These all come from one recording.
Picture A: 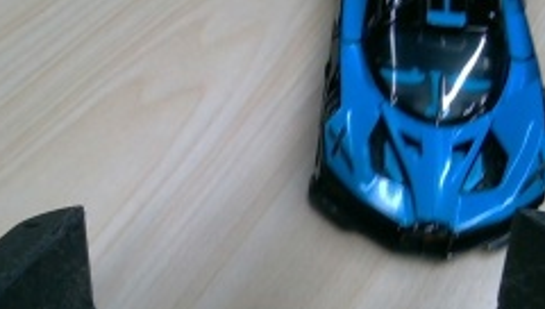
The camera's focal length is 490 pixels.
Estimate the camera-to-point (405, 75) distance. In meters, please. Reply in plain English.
The camera is 0.151 m from point (405, 75).
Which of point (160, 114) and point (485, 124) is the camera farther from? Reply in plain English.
Point (160, 114) lies farther out.
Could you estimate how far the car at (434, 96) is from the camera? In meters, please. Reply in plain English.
0.148 m.
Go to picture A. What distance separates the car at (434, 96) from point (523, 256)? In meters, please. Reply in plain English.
Roughly 0.069 m in a straight line.
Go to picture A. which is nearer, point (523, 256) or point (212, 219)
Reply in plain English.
Point (523, 256) is in front.
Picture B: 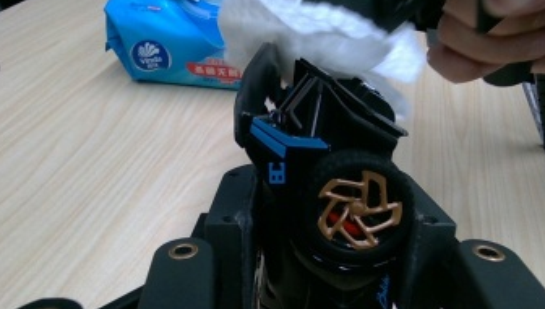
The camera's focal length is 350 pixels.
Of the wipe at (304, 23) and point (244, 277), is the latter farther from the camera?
No.
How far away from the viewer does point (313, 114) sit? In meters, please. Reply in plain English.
It's about 0.079 m away.
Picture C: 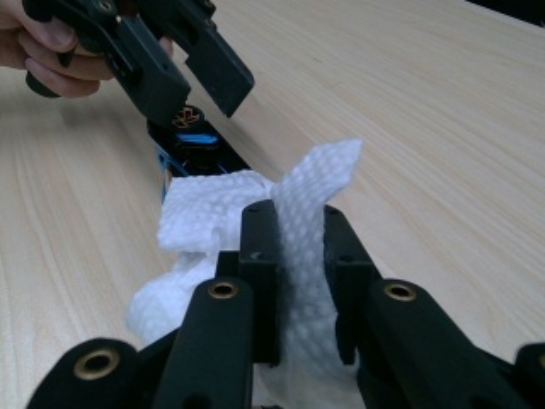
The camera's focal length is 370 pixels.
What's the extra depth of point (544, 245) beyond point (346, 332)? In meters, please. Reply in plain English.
Roughly 0.136 m farther from the camera.
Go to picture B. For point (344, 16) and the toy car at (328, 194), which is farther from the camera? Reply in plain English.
Probably point (344, 16).
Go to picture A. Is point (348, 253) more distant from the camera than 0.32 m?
No.
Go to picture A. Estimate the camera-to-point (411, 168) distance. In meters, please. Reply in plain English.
I'd say 0.140 m.
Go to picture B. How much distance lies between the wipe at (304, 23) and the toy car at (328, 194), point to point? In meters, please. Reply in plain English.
Roughly 0.050 m in a straight line.
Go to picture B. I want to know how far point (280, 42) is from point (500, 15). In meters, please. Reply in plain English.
The distance is about 0.091 m.
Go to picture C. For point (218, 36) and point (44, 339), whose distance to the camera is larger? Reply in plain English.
Point (218, 36) is the more distant one.
